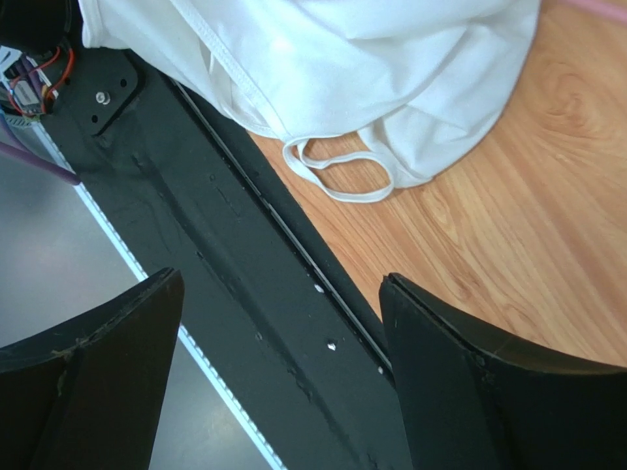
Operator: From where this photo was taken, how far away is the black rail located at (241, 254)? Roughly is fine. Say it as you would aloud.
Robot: Thirty-two centimetres.
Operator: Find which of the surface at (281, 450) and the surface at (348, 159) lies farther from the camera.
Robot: The surface at (281, 450).
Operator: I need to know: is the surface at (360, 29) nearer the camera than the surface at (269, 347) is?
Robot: Yes.
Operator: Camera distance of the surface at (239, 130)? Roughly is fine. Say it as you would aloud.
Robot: Thirty-one centimetres.
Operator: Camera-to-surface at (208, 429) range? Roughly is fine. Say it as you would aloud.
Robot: Thirty-five centimetres.
